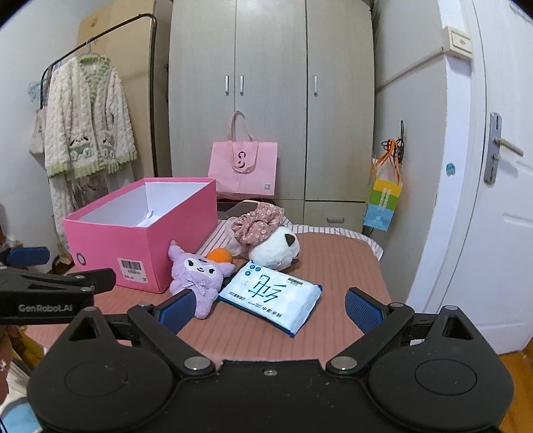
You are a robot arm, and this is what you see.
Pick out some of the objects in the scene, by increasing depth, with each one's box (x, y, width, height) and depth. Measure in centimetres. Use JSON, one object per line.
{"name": "pink box", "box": [63, 178, 155, 115], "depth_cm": 30.0}
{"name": "blue white wipes pack", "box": [218, 262, 104, 75], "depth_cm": 31.9}
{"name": "purple plush toy", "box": [168, 240, 68, 79], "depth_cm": 33.7}
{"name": "white plush toy", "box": [248, 226, 52, 45], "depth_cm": 38.3}
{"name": "orange ball", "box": [206, 247, 27, 16], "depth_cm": 39.8}
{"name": "pink floral scrunchie", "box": [231, 203, 53, 45], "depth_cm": 40.2}
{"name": "colorful paper bag", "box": [363, 140, 39, 91], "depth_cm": 80.0}
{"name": "white fluffy cardigan", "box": [45, 55, 92, 123], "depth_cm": 90.2}
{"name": "white door", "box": [235, 0, 72, 210], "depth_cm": 98.9}
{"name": "wooden wardrobe", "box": [169, 0, 205, 230], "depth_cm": 101.8}
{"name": "white door", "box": [169, 0, 67, 177], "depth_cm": 106.5}
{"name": "pink tote bag", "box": [208, 111, 69, 88], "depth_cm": 111.3}

